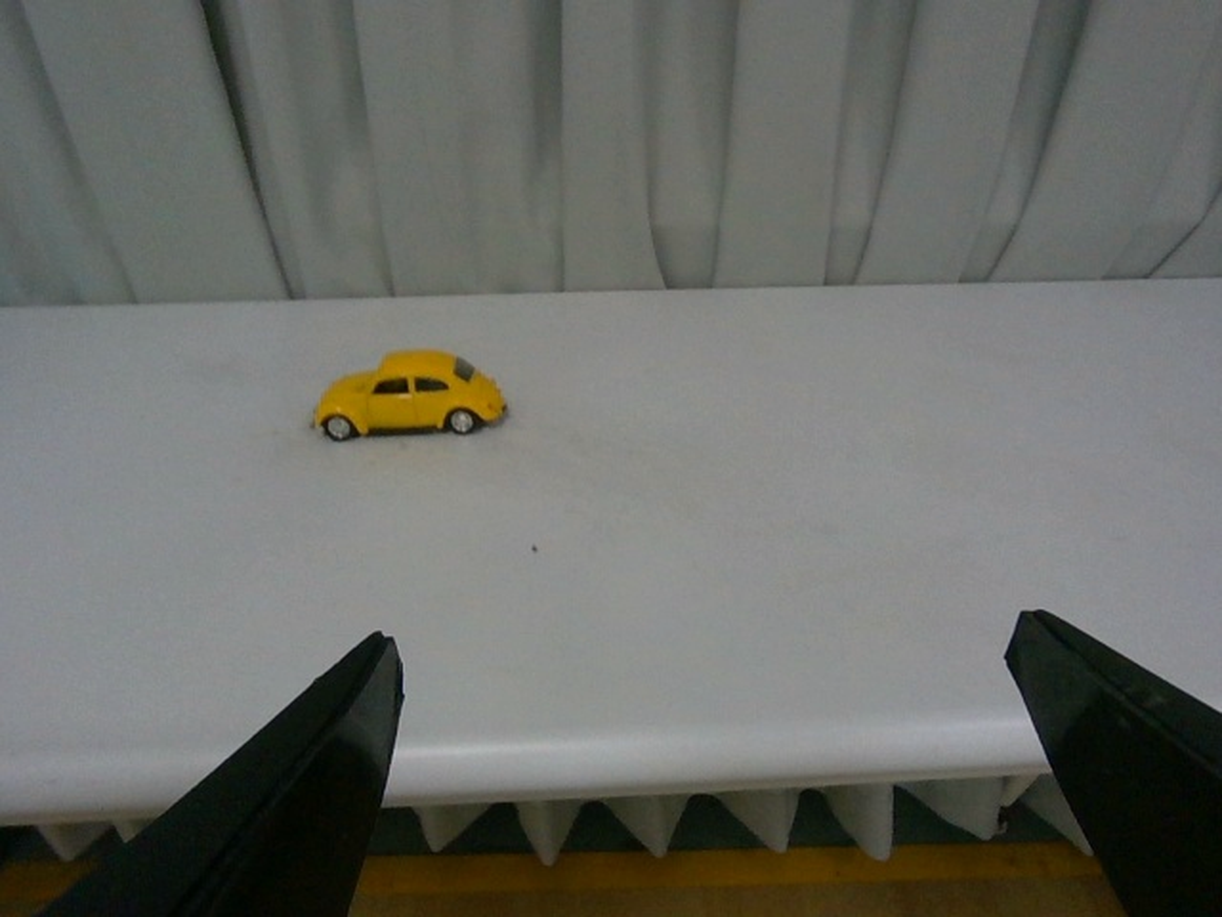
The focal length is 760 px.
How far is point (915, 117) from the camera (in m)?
0.605
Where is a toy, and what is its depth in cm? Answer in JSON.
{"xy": [422, 390], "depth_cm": 49.0}
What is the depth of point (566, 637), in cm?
36.5
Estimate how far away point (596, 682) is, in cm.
34.0
